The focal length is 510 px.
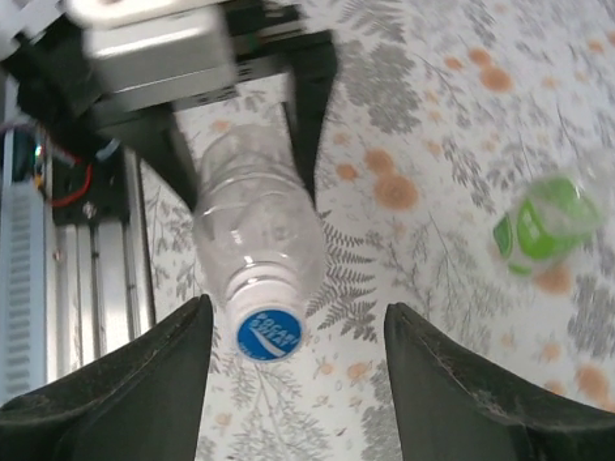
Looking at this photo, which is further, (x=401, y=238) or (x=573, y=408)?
(x=401, y=238)

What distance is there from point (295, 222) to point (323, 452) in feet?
0.82

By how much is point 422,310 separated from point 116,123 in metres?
0.34

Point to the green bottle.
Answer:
(550,214)

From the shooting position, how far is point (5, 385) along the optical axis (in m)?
0.41

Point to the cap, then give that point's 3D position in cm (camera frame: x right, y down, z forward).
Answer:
(269, 333), at (-1.4, 3.8, 18.8)

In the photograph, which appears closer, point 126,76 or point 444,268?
point 126,76

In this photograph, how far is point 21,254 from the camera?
47.3 cm

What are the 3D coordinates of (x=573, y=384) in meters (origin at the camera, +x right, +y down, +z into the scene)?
(0.237, 0.137, 0.452)

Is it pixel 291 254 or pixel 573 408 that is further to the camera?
pixel 291 254

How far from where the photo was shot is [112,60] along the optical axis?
156mm

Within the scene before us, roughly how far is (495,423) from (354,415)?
1.258 ft

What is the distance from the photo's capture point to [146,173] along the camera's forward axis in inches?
20.86

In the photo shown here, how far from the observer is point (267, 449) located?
1.333 feet

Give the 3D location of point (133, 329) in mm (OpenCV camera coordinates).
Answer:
(-153, 88, 449)

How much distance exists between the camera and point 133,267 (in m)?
0.48

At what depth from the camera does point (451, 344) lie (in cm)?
10.9

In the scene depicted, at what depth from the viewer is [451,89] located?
0.62 metres

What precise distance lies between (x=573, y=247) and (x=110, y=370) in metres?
0.43
